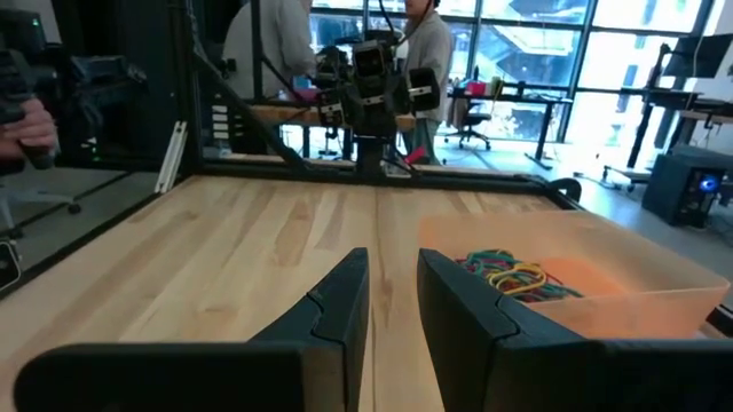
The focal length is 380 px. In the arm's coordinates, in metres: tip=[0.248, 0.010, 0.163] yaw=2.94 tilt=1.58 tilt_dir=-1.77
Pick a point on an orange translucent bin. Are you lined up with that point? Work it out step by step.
Orange translucent bin: at (683, 292)
Spot straight below the gripper: below the picture
Error right in the picture ≈ 0.263 m
Error up in the picture ≈ 0.177 m
Picture right, in the arm's axes = (cos(yaw), sin(yaw)) = (cos(2.94), sin(2.94)) = (-0.980, 0.200)
Picture up, in the arm's axes = (-sin(yaw), cos(yaw)) = (-0.200, -0.980)
Move = error right × picture right + error up × picture up = 0.263 × (-0.980, 0.200) + 0.177 × (-0.200, -0.980) = (-0.293, -0.121) m
Goal = tip + move = (0.248, 0.010) + (-0.293, -0.121) = (-0.045, -0.111) m
Distance to move = √((-0.293)² + (-0.121)²) = 0.317 m
Lined up (within 0.02 m)? 0.317 ≥ 0.02, so no
